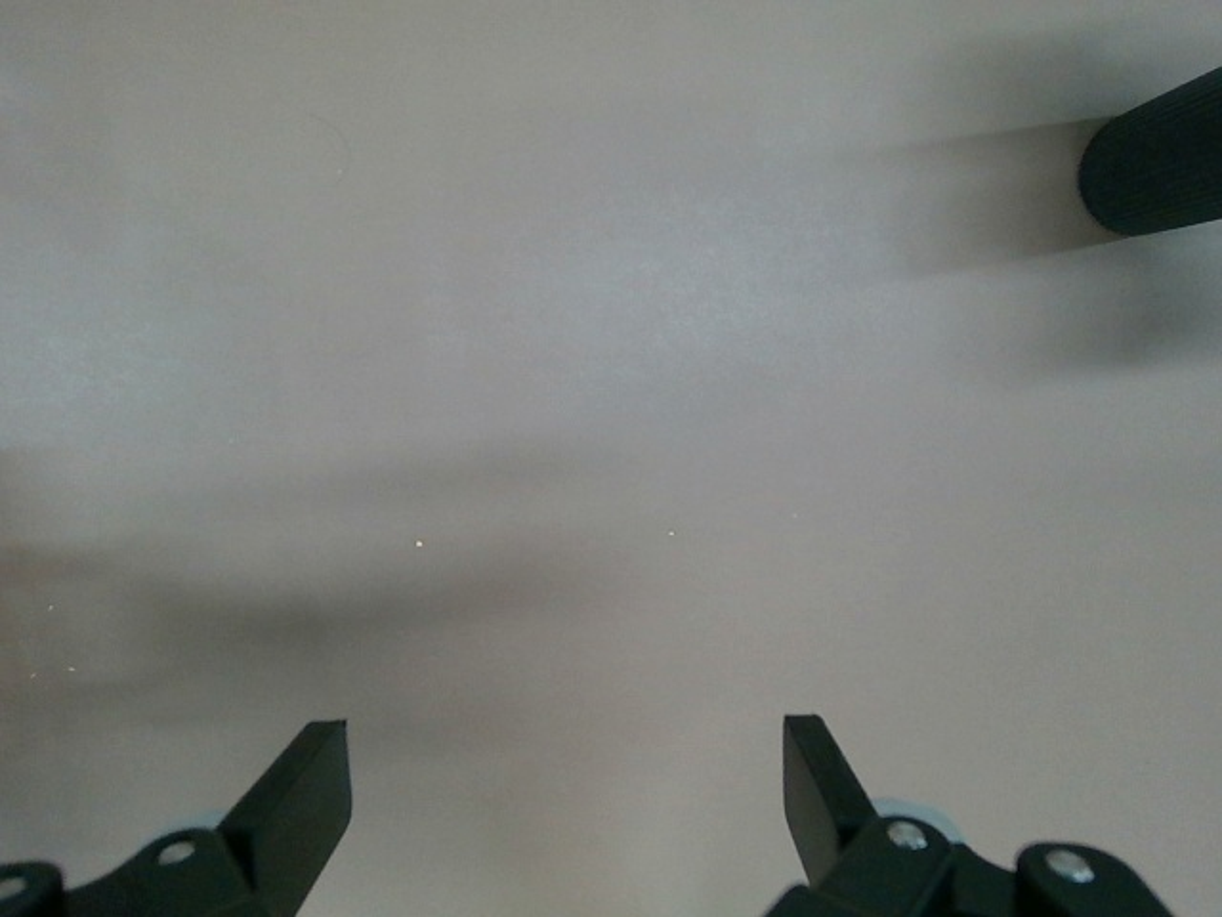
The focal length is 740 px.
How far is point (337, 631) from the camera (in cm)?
61.8
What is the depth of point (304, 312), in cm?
58.5
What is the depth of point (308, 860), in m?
0.128
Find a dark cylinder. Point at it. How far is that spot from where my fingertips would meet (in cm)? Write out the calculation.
Where the fingertips would meet: at (567, 730), depth ≈ 16.4 cm
Dark cylinder: at (1152, 163), depth ≈ 50.1 cm
Forward = object depth - fingertip depth = 50.1 - 16.4 = 33.7 cm
Right of the fingertips ≈ 37.8 cm
Down from the fingertips ≈ -26.4 cm
Straight-line distance = √(forward² + right² + down²) = √(33.7² + 37.8² + (-26.4)²) = 57.1 cm
